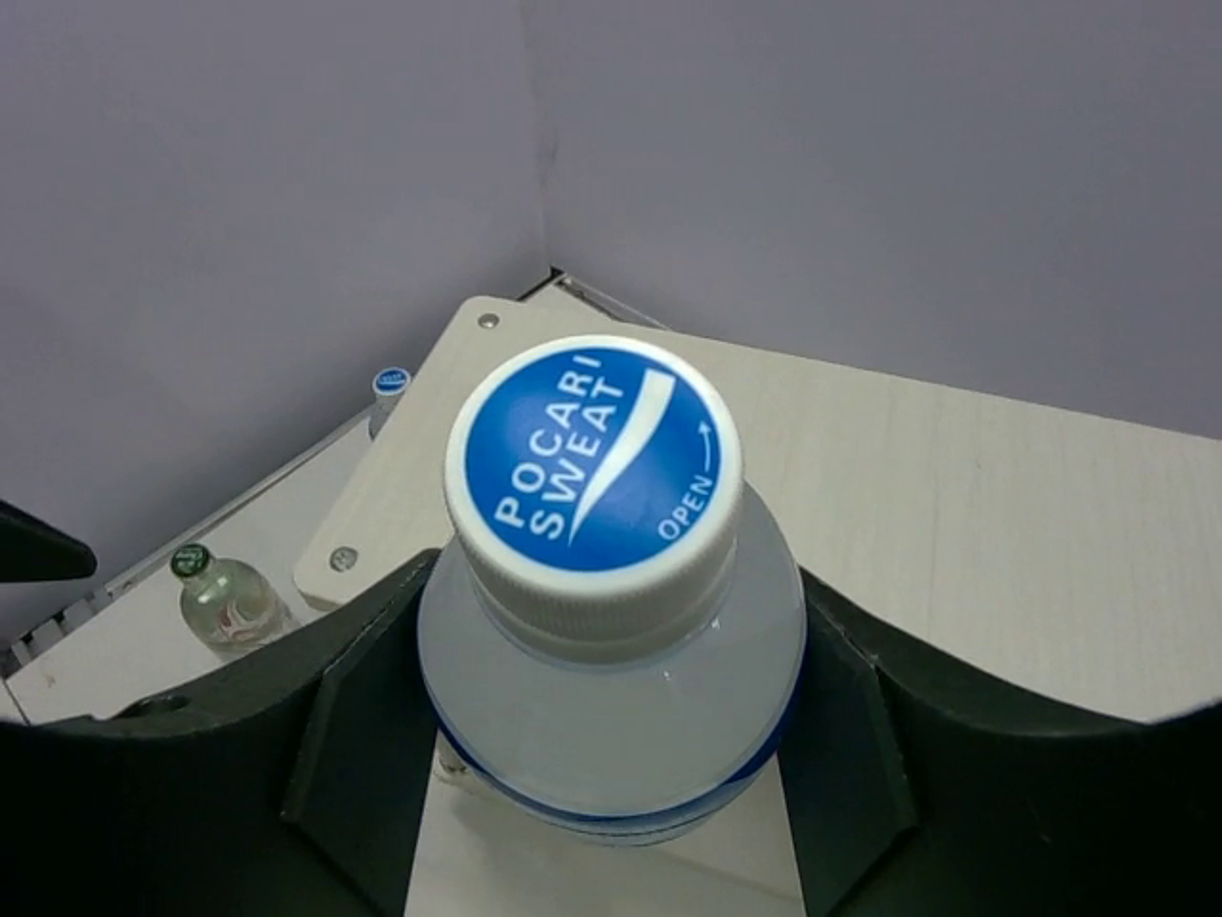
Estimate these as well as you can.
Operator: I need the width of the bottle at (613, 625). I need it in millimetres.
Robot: 58 mm
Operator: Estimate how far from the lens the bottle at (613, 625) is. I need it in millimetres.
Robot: It's roughly 82 mm from the lens.
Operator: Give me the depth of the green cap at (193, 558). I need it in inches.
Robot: Maybe 21.4 in.
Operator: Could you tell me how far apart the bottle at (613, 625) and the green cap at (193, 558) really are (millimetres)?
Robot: ~552 mm
